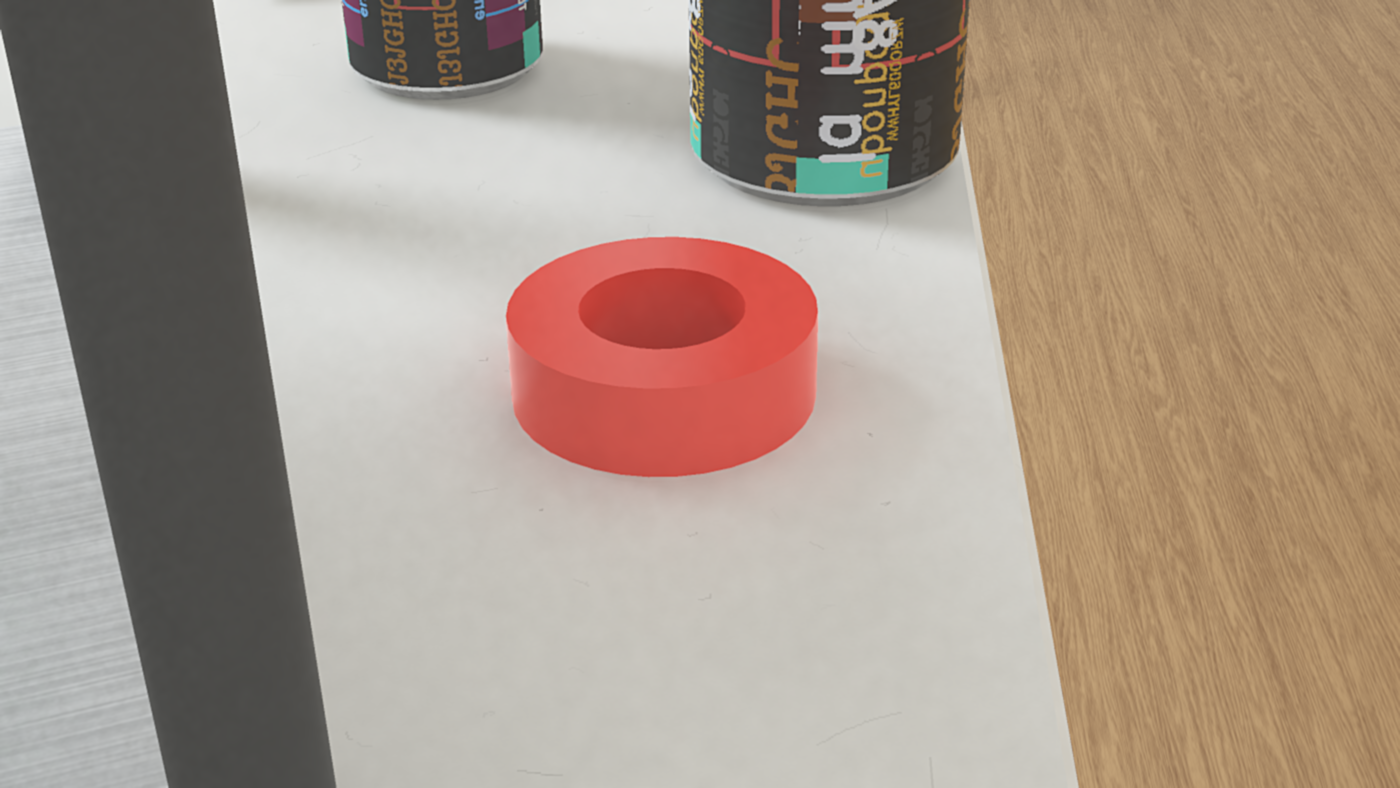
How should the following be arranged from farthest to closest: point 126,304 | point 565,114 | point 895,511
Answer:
point 565,114 > point 895,511 > point 126,304

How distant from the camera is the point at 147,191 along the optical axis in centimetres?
18.0

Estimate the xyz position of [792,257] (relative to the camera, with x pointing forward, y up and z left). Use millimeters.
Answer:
(408, 30, -21)

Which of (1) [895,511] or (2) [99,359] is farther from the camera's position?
(1) [895,511]

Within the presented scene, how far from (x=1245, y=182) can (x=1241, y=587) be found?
0.807 meters

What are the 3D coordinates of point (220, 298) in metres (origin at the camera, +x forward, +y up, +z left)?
(0.190, 0.010, 0.050)

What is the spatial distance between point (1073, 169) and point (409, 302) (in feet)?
6.300

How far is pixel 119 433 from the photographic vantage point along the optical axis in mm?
195

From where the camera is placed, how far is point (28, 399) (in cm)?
33.5

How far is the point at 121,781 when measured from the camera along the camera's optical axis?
25.0 centimetres

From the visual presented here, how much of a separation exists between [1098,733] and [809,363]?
110.0 cm

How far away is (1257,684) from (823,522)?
119.0 cm

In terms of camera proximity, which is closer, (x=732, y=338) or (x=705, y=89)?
(x=732, y=338)

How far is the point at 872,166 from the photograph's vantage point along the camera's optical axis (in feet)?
1.383

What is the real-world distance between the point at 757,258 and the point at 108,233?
0.651 feet

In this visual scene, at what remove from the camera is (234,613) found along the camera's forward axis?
0.208 m

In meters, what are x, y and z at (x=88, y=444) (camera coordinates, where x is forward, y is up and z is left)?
(0.322, -0.009, 0.107)

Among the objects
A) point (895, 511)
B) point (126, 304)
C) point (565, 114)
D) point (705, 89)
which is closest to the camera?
point (126, 304)

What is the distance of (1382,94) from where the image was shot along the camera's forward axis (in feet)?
7.913

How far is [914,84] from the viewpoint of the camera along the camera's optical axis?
1.363 ft

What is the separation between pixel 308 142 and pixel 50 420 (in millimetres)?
153

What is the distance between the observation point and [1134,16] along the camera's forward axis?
266.9 centimetres

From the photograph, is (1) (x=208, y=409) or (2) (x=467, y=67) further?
(2) (x=467, y=67)
